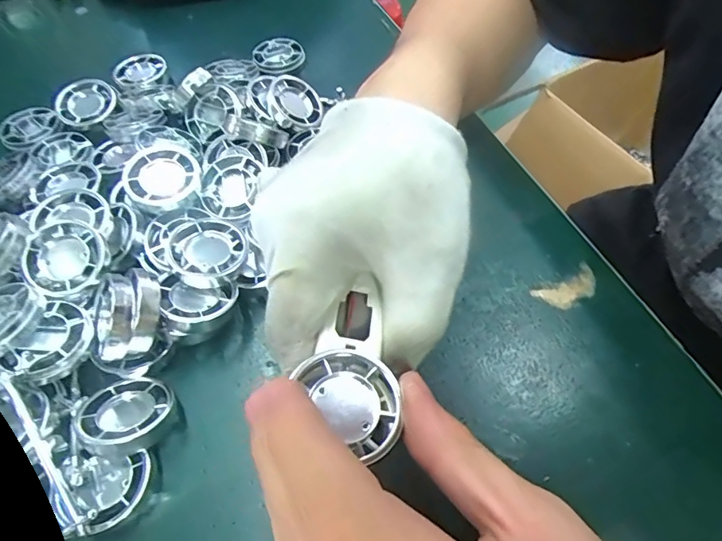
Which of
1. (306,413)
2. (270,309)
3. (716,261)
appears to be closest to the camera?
(306,413)

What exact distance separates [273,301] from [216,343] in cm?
9.2

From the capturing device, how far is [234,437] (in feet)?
0.70

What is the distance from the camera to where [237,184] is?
0.28 meters

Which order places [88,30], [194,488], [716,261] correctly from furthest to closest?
1. [88,30]
2. [716,261]
3. [194,488]

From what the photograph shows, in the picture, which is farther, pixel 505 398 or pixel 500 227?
pixel 500 227

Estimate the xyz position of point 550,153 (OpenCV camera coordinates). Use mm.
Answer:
(286, -177, 737)

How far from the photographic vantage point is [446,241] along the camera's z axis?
0.580 feet

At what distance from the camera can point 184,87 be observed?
0.31 meters

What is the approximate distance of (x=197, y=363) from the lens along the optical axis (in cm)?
23.9

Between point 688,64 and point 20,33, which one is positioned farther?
point 20,33

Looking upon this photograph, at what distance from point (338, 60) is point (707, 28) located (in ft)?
1.91

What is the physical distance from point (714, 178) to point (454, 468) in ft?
0.63

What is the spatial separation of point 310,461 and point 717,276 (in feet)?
0.71

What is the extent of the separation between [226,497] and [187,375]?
0.06 meters

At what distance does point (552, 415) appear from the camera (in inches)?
8.60

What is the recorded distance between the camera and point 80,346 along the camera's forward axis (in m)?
0.21

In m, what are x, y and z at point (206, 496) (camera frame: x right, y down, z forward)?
(-0.064, 0.093, 0.202)

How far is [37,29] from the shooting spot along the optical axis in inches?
19.31

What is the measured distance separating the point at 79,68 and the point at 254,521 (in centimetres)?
52.7

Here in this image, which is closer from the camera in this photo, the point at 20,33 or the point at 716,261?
the point at 716,261

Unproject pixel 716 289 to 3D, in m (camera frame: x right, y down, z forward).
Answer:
(0.164, 0.009, 0.225)

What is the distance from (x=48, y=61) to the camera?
52.2cm
